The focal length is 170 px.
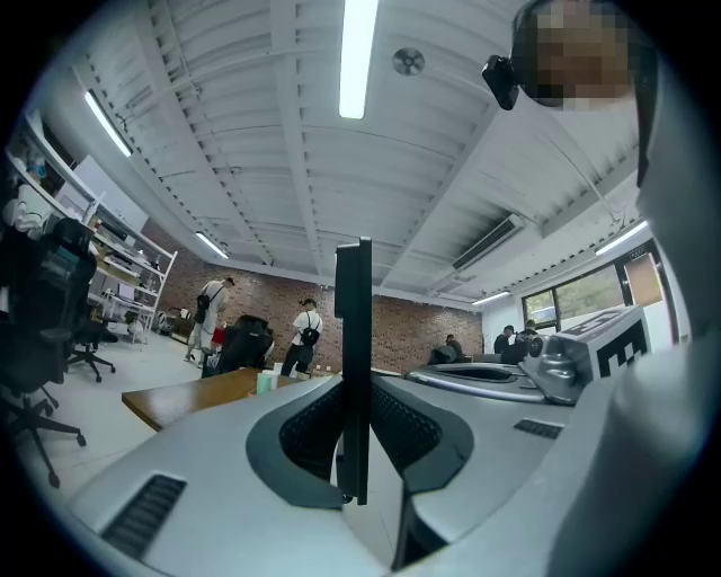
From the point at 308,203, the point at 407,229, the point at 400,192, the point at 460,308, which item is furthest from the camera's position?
the point at 460,308

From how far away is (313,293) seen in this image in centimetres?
413.2

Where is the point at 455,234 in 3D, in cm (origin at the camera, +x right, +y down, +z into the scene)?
(149.5, -78.1, 241.8)

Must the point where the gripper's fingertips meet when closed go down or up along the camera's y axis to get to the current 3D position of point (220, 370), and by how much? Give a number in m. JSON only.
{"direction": "down", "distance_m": 0.694}

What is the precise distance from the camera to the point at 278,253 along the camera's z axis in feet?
12.827

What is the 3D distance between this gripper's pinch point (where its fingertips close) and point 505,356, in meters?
1.337

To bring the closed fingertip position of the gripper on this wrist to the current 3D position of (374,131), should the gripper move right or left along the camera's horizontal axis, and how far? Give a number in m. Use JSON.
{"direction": "right", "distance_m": 0.123}

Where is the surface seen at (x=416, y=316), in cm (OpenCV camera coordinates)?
(142.9, 81.9, 421.3)

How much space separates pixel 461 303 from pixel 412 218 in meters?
3.342

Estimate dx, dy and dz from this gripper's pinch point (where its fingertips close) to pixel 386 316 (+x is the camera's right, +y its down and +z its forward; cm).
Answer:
(64.2, 73.5, 402.9)

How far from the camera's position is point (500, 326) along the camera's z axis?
3.620 meters

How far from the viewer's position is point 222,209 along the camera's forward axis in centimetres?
249.2

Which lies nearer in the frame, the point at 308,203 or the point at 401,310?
the point at 308,203

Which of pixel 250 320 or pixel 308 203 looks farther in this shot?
pixel 308 203

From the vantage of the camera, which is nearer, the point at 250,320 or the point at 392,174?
the point at 250,320

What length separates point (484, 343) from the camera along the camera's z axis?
155.84 inches

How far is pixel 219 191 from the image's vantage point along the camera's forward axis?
80.70 inches

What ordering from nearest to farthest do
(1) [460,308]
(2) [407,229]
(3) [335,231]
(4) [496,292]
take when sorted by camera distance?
1. (2) [407,229]
2. (3) [335,231]
3. (4) [496,292]
4. (1) [460,308]

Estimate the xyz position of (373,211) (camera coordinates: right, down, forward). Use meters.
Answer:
(0.182, -1.052, 2.321)

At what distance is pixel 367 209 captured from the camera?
2.302 m

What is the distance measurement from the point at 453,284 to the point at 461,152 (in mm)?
2969

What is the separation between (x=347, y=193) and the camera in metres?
2.077

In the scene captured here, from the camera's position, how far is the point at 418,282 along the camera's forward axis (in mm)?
4058

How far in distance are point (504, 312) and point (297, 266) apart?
554.4cm

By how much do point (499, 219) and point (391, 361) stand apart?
350.9cm

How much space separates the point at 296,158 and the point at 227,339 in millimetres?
1929

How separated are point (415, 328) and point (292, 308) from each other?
121.34 inches
